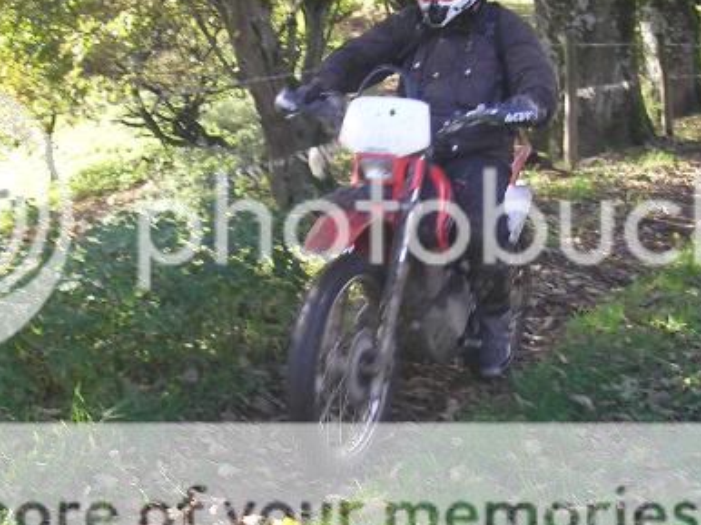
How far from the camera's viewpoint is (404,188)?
5.88 metres

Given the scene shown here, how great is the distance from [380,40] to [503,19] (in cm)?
74

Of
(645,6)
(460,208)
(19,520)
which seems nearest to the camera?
(19,520)

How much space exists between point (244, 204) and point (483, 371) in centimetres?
184

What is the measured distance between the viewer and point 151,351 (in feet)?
21.2

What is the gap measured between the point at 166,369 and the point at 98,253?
799 mm

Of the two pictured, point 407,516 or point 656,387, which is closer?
point 407,516

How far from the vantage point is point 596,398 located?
6.90 meters

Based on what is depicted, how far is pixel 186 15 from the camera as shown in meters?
11.2

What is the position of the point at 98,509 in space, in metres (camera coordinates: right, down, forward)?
(-1.16, 1.14, 5.42)

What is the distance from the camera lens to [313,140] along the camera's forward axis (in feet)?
29.0

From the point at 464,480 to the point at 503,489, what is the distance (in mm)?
203

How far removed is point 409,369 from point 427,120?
2.11 meters

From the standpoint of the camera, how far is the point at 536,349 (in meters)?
7.84

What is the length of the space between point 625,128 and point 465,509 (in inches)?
423

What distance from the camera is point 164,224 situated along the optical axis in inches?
272

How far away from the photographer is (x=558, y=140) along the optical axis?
49.5 feet

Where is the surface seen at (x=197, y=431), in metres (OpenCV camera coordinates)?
(-0.81, 0.89, 6.16)

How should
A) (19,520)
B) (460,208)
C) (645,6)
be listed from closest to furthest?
(19,520), (460,208), (645,6)

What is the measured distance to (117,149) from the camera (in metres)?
21.7

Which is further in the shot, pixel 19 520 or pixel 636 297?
pixel 636 297

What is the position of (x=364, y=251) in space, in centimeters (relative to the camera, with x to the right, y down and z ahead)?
(7, -5, 579)

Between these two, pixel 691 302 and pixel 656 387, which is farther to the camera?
pixel 691 302
